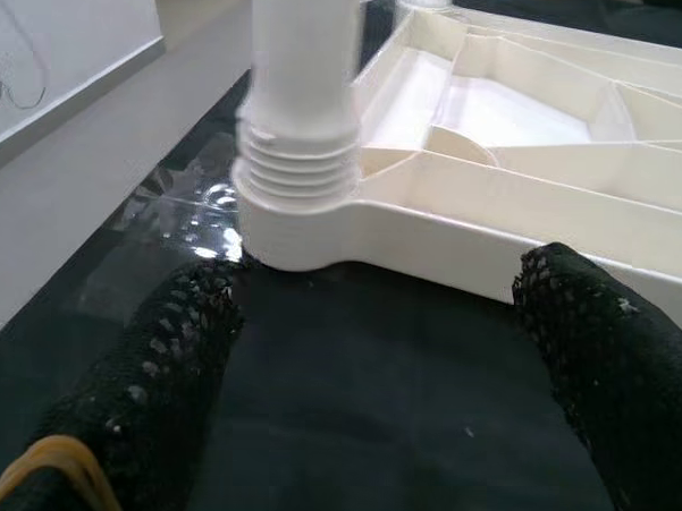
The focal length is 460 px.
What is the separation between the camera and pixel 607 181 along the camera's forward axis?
0.786ft

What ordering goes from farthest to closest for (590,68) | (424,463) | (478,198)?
(590,68) > (478,198) > (424,463)

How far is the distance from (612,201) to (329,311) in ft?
0.398

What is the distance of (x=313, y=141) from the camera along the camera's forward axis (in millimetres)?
154

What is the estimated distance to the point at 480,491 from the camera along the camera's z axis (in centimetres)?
13.6

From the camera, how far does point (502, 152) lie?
0.704ft

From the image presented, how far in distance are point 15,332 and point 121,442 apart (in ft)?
0.429

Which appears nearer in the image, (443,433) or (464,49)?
(443,433)

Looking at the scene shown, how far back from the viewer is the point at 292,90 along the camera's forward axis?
14.5 centimetres

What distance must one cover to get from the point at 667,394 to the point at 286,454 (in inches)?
4.17

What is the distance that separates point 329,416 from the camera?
14.9cm

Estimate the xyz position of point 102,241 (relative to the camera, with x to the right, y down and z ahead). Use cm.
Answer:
(-10.1, -0.6, 19.3)

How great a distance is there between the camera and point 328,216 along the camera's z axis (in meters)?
0.173

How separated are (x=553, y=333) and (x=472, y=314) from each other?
0.101 m

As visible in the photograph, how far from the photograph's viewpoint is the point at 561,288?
83mm

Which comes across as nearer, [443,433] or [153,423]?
[153,423]

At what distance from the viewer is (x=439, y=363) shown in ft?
0.551

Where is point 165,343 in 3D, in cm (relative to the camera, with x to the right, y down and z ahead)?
(-2.6, 1.3, 6.9)

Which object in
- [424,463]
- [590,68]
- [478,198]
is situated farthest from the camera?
[590,68]

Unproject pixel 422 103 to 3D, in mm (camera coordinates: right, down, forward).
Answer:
(60, -112, 332)

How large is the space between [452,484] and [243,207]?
11.9 centimetres

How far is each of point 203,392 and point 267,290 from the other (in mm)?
109

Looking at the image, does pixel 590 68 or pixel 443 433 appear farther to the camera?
pixel 590 68
